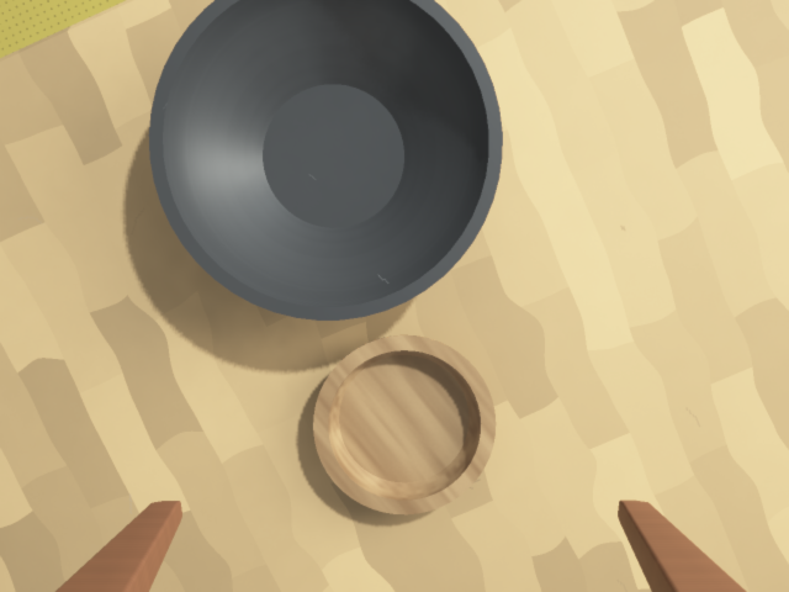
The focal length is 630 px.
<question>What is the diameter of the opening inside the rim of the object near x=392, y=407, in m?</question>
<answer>0.049</answer>
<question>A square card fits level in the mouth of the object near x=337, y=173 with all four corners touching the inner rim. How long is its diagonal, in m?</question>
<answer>0.093</answer>
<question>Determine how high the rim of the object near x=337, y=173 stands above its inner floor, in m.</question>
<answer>0.024</answer>
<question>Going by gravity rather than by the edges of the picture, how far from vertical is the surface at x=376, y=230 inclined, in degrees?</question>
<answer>51</answer>
